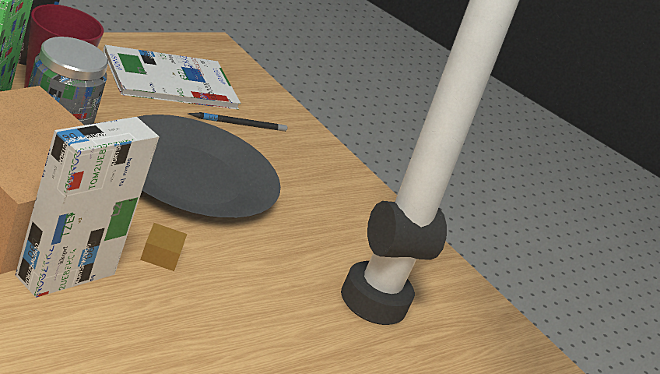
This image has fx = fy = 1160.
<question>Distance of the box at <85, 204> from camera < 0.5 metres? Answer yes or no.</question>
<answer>No.</answer>
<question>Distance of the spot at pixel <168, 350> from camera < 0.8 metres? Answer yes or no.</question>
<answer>No.</answer>
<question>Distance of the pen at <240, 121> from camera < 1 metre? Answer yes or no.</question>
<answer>No.</answer>
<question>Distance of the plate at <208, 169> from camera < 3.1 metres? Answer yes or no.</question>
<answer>Yes.</answer>
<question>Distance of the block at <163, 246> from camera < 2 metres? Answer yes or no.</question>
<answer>Yes.</answer>
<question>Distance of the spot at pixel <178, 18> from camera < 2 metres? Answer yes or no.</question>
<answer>No.</answer>
